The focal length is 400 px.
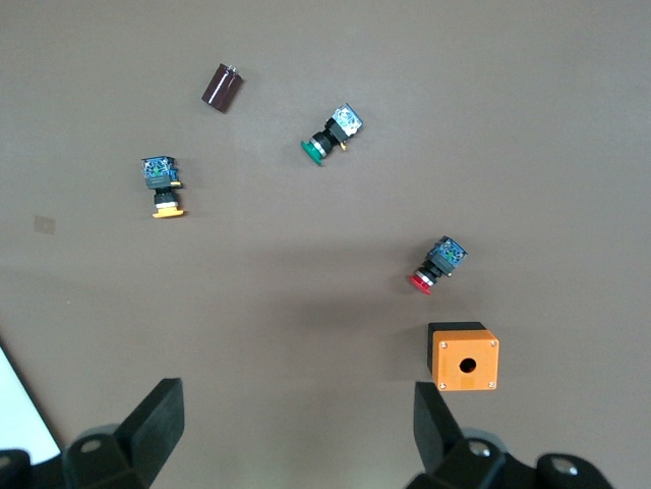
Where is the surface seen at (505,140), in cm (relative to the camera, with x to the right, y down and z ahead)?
(23.4, -14.0, 51.8)

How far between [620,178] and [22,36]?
31.90 inches

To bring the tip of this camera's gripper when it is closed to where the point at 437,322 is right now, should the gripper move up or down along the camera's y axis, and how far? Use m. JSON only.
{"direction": "down", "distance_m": 0.050}

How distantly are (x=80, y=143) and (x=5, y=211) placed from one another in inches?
5.95

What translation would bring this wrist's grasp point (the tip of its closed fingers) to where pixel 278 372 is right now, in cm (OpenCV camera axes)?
(-6.4, 12.8, 42.2)

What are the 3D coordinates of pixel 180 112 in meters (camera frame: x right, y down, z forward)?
(-0.196, -0.177, 0.520)

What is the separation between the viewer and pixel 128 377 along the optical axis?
0.59m

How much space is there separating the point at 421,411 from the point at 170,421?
0.09m

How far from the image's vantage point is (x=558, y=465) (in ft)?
0.31

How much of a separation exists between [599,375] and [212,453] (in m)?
0.60

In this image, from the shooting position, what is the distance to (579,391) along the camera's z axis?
0.58 metres

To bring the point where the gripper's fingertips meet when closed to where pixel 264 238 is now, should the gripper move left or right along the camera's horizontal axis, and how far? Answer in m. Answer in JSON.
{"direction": "left", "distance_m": 0.077}

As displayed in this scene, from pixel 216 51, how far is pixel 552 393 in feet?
2.22

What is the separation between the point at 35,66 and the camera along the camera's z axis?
1.685 ft

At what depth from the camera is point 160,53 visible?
507mm

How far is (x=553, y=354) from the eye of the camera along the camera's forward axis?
0.57 meters

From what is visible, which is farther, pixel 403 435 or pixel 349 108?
pixel 403 435

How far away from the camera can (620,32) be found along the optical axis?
1.610 feet

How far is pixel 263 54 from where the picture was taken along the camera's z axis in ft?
1.66

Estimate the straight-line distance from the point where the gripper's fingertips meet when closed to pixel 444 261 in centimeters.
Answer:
39.6

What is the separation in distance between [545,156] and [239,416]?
0.58 meters

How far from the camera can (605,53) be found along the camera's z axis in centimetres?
49.6

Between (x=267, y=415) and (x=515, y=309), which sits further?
(x=267, y=415)

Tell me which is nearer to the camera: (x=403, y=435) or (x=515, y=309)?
(x=515, y=309)

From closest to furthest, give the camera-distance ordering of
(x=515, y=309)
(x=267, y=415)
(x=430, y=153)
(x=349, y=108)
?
(x=349, y=108) < (x=430, y=153) < (x=515, y=309) < (x=267, y=415)

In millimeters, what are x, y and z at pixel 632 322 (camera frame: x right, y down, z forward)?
(437, 110, 560)

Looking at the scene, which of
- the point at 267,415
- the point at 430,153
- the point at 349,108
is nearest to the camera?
the point at 349,108
